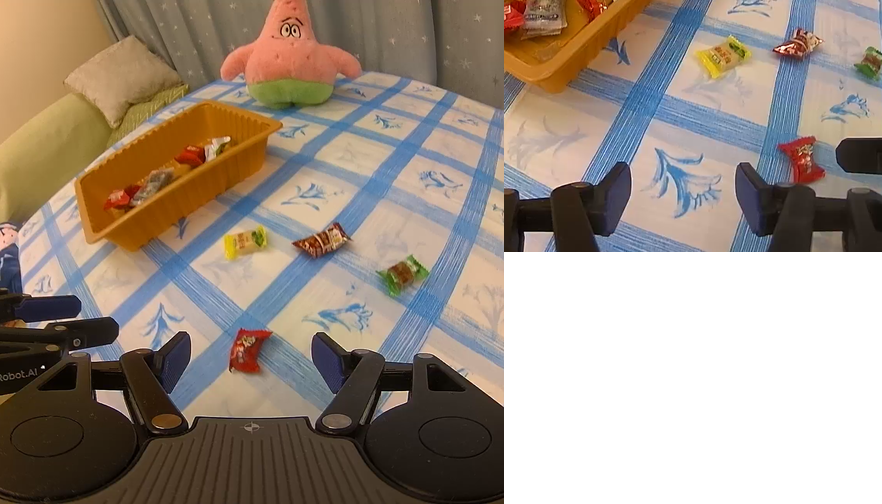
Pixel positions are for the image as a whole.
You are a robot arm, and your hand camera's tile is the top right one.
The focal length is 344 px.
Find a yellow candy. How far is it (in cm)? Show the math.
Pixel: (724, 56)
Opposite edges: (717, 44), (732, 69)
Apparent size = sqrt((732 - 717)**2 + (69 - 44)**2) = 29 px
Actual size ~ 2.6 cm
Distance = focal length * actual size / apparent size = 344 * 2.6 / 29 = 30.8 cm
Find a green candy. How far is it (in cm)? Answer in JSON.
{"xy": [871, 62], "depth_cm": 30.9}
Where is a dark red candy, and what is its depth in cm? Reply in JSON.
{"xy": [799, 44], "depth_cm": 31.3}
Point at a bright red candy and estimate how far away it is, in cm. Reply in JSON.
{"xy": [802, 159], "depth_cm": 23.8}
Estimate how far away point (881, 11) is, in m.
0.386
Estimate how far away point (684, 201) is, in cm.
23.3
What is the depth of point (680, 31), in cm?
33.5
